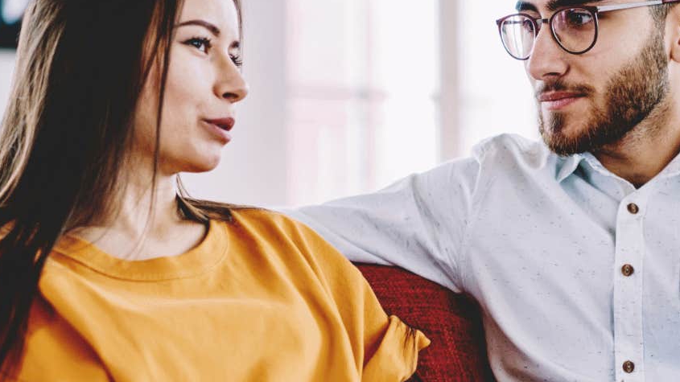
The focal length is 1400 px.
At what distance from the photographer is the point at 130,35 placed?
5.23 feet

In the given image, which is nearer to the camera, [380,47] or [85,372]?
[85,372]

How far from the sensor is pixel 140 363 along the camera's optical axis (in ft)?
4.69

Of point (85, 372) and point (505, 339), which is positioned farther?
point (505, 339)

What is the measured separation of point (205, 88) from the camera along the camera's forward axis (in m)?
1.63

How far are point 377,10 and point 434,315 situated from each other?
3.14 metres

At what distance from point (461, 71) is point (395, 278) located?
3059 mm

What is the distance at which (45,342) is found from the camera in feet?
4.72

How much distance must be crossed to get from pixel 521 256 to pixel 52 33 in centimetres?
62

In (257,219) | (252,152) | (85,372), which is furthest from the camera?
(252,152)

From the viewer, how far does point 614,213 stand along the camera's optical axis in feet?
5.85

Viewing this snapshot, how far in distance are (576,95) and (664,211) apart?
19 cm

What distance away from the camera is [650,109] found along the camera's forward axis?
6.02 feet

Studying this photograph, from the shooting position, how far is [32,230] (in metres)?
1.53

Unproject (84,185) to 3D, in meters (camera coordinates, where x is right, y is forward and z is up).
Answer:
(-0.28, 1.57, 0.01)

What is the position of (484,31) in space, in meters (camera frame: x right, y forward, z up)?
(0.50, 4.88, 0.55)

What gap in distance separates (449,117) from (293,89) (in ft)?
1.76

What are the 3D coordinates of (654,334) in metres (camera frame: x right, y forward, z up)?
(0.39, 1.69, -0.18)

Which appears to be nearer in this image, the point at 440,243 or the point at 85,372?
the point at 85,372

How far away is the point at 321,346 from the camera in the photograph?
1.58 metres

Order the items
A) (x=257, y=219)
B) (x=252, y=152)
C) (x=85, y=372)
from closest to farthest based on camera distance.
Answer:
1. (x=85, y=372)
2. (x=257, y=219)
3. (x=252, y=152)

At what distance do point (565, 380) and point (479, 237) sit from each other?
224 mm

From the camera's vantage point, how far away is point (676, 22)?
191 centimetres
